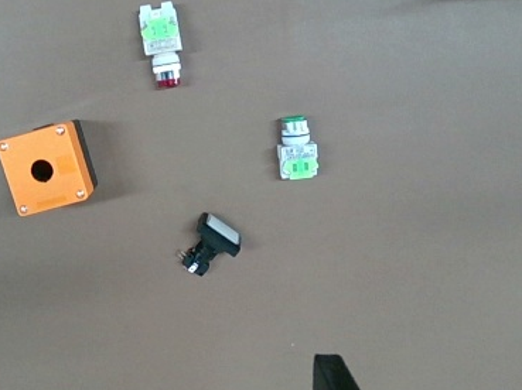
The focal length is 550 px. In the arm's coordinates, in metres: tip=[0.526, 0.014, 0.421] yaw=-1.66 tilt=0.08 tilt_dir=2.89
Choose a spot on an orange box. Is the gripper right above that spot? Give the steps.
Orange box: at (48, 170)
Spot straight below the gripper: (185, 153)
Error right in the image ≈ -0.133 m
Error up in the image ≈ -0.006 m
Image right, in the arm's axes = (cos(yaw), sin(yaw)) = (cos(-1.66), sin(-1.66)) = (-0.089, -0.996)
Image up, in the arm's axes = (-sin(yaw), cos(yaw)) = (0.996, -0.089)
Move = error right · image right + error up · image up = -0.133 · (-0.089, -0.996) + (-0.006) · (0.996, -0.089) = (0.006, 0.133) m
Goal = tip + move = (0.526, 0.014) + (0.006, 0.133) = (0.532, 0.147) m
Length of the move = √(0.006² + 0.133²) = 0.133 m
Lined up (within 0.02 m)? 0.133 ≥ 0.02, so no
